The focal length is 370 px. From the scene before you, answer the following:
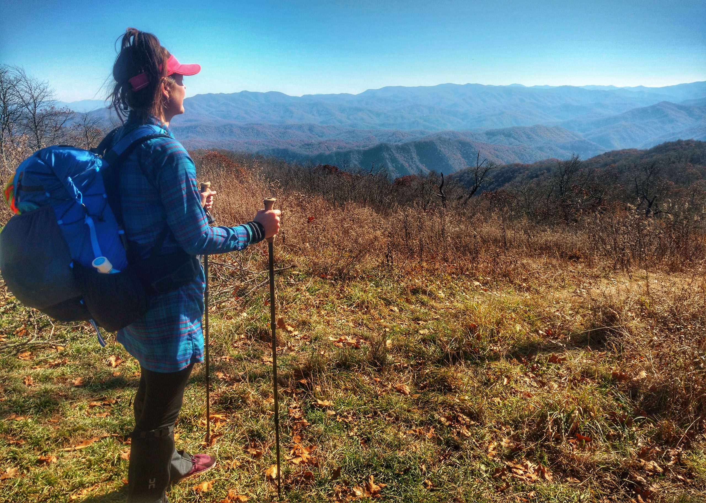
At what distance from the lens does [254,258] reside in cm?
563

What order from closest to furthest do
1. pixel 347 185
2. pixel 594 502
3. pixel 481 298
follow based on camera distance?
pixel 594 502 → pixel 481 298 → pixel 347 185

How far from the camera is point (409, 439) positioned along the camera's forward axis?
257 cm

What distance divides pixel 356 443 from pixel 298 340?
5.03 feet

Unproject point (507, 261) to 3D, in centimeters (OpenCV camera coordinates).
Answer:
(266, 17, 642)

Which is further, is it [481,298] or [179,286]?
[481,298]

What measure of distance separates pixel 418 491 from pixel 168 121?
2.35 meters

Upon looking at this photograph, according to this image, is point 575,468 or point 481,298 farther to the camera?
point 481,298

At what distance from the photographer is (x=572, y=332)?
4.03m

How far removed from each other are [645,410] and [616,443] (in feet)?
1.84

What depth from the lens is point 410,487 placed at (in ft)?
7.25

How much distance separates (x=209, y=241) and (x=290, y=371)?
213cm

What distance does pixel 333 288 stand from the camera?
5.21 m

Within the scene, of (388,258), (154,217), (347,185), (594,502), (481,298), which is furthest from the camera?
(347,185)

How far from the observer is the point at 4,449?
2289 mm

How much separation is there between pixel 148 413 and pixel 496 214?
10981 millimetres

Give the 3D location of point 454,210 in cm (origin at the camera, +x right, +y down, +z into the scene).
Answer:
(308, -124, 1123)

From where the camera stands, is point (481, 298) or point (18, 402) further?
point (481, 298)

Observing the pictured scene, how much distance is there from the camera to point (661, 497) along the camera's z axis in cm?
214

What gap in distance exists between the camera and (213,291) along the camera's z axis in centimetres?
464

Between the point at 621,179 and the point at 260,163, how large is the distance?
98.1 feet

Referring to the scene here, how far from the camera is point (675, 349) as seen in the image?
3.18 meters

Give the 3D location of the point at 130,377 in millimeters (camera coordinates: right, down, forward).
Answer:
(-1898, 1072, 3172)
